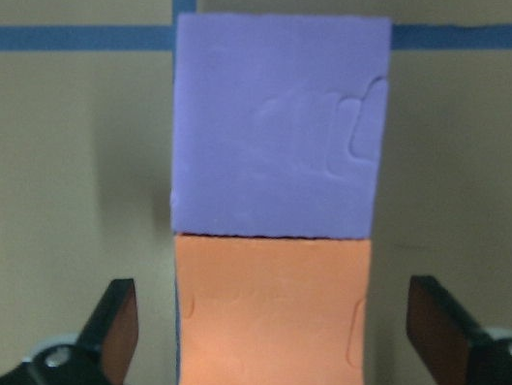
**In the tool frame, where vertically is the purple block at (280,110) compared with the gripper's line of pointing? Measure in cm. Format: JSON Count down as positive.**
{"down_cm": -6}

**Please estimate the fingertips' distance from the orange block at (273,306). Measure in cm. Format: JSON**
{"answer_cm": 3}

